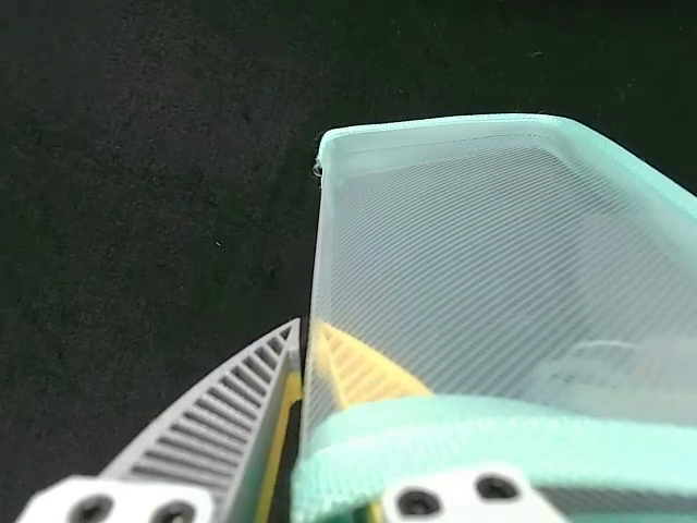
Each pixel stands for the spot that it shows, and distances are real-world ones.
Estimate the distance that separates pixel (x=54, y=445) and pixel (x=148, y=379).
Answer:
Roughly 5 cm.
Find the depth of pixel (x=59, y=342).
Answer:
Roughly 22 cm.
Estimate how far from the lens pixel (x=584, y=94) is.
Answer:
Roughly 24 cm.
